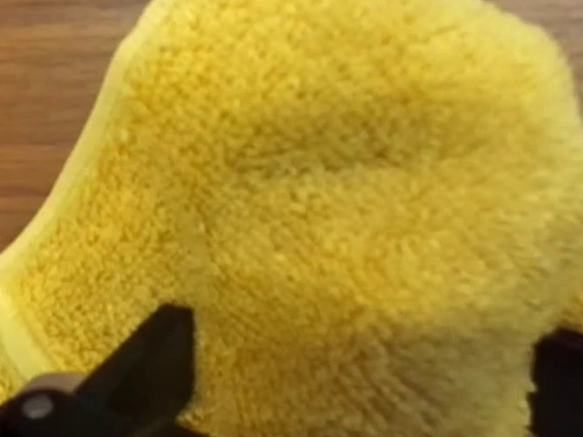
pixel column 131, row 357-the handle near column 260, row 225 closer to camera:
not in frame
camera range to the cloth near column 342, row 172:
0.142 meters
